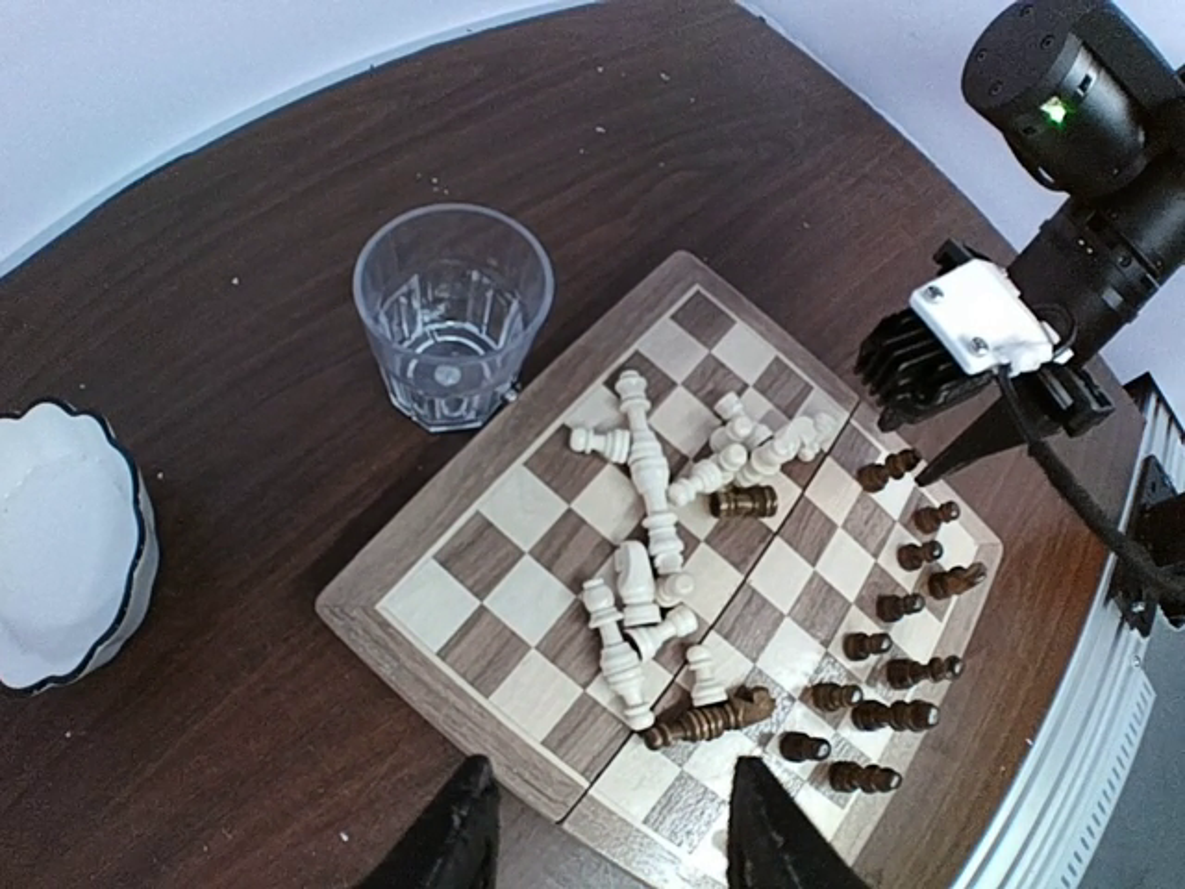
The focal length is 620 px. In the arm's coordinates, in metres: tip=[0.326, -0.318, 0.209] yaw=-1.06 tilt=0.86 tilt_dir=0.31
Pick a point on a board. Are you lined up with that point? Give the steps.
Board: at (458, 602)
Going straight down, the gripper lands at: (520, 743)
Error right in the picture ≈ -0.029 m
Error up in the picture ≈ 0.060 m
Picture right, in the arm's axes = (cos(yaw), sin(yaw)) = (cos(-1.06), sin(-1.06)) = (0.489, -0.872)
Picture up, in the arm's axes = (-sin(yaw), cos(yaw)) = (0.872, 0.489)
Move = error right × picture right + error up × picture up = -0.029 × (0.489, -0.872) + 0.060 × (0.872, 0.489) = (0.038, 0.055) m
Goal = tip + move = (0.326, -0.318) + (0.038, 0.055) = (0.364, -0.263) m
Length of the move = √(0.038² + 0.055²) = 0.067 m
Lined up (within 0.02 m)? 0.067 ≥ 0.02, so no
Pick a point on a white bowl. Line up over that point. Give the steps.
White bowl: at (80, 554)
Going straight down, the gripper lands at: (520, 743)
Error right in the picture ≈ -0.230 m
Error up in the picture ≈ 0.059 m
Picture right, in the arm's axes = (cos(yaw), sin(yaw)) = (cos(-1.06), sin(-1.06)) = (0.489, -0.872)
Picture up, in the arm's axes = (-sin(yaw), cos(yaw)) = (0.872, 0.489)
Move = error right × picture right + error up × picture up = -0.230 × (0.489, -0.872) + 0.059 × (0.872, 0.489) = (-0.061, 0.229) m
Goal = tip + move = (0.326, -0.318) + (-0.061, 0.229) = (0.265, -0.089) m
Length of the move = √((-0.061)² + 0.229²) = 0.237 m
Lined up before the move (within 0.02 m)? 0.237 ≥ 0.02, so no
